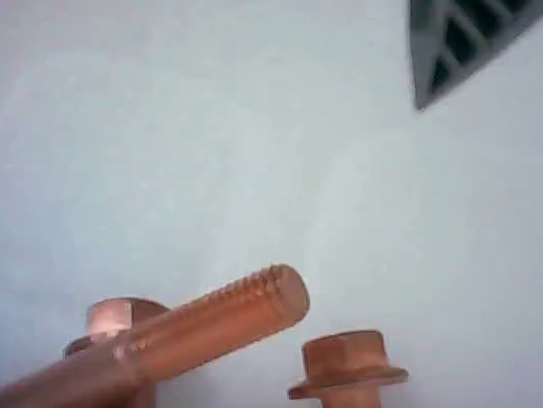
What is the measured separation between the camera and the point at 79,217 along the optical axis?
19.9 cm

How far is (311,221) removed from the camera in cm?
20.6

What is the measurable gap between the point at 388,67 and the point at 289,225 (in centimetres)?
7.8

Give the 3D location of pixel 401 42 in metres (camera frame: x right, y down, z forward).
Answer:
(0.051, -0.064, 0.185)

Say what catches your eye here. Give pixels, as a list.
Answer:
- bolts [181,334]

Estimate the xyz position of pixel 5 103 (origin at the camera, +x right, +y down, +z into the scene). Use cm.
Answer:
(-10.8, -4.1, 18.3)

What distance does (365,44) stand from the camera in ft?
0.605

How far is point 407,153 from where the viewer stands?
0.653 feet

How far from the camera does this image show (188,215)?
202 millimetres

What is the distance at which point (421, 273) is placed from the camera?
0.216 m

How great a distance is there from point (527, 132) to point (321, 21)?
0.099 m

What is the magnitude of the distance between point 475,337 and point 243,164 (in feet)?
0.462

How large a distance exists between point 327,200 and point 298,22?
0.075 meters

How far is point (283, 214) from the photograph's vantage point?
204 mm

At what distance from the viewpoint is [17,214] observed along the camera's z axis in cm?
19.7
